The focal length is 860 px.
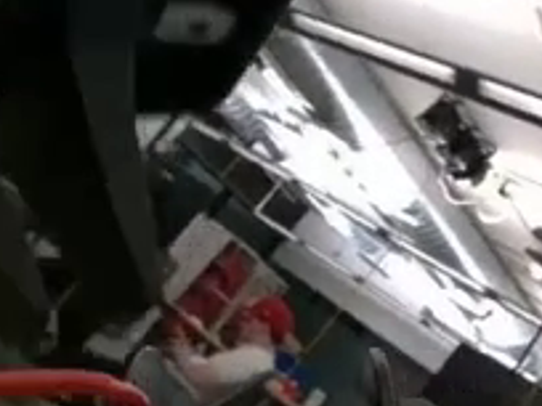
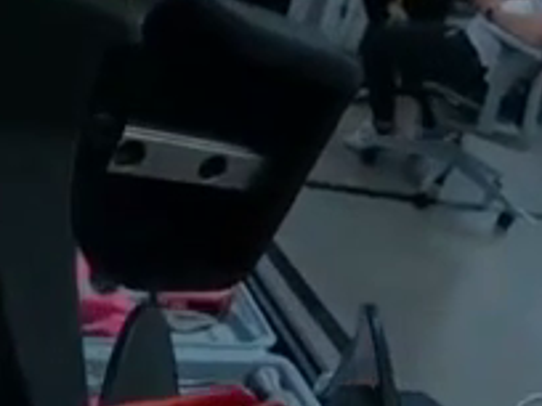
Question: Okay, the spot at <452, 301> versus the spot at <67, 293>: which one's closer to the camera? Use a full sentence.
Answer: Between the spot at <452, 301> and the spot at <67, 293>, the one that comes first in depth is the spot at <67, 293>.

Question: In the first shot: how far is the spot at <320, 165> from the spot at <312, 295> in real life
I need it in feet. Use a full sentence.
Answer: The spot at <312, 295> and the spot at <320, 165> sit about 2.5 ft from each other.

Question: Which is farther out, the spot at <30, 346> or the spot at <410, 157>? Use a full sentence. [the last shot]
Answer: Given the spot at <30, 346> and the spot at <410, 157>, the farther one from the lens is the spot at <410, 157>.

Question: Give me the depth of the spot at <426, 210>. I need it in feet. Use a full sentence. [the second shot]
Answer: The distance from the camera to the spot at <426, 210> is 10.7 ft.

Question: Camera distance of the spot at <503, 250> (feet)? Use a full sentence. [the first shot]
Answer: From the lens, the spot at <503, 250> is about 17.0 ft away.

